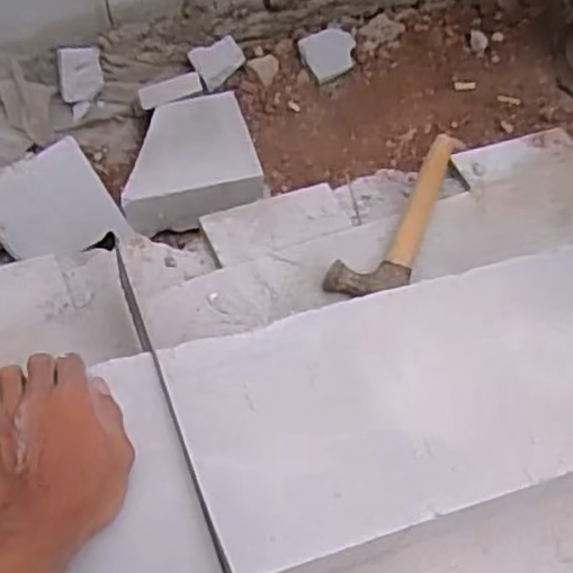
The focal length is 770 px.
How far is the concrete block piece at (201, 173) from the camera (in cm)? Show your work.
Edge pixels: (120, 201), (257, 152)
True size ≈ 19.7 cm
Size in pixels = sqrt((257 - 120)^2 + (201 - 152)^2) = 145 px
Depth = focal length * true size / size in pixels = 770 * 19.7 / 145 = 104.6 cm
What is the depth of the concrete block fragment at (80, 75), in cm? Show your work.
Edge pixels: (80, 47), (80, 102)
True size ≈ 8.1 cm
Size in pixels = 102 - 47 = 55 px
Depth = focal length * true size / size in pixels = 770 * 8.1 / 55 = 113.4 cm
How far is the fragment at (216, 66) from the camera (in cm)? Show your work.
Edge pixels: (197, 73), (239, 46)
True size ≈ 7.5 cm
Size in pixels = sqrt((239 - 197)^2 + (73 - 46)^2) = 50 px
Depth = focal length * true size / size in pixels = 770 * 7.5 / 50 = 115.5 cm
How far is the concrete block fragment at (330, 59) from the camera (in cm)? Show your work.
Edge pixels: (303, 63), (355, 41)
True size ≈ 8.6 cm
Size in pixels = sqrt((355 - 303)^2 + (63 - 41)^2) = 56 px
Depth = focal length * true size / size in pixels = 770 * 8.6 / 56 = 118.2 cm
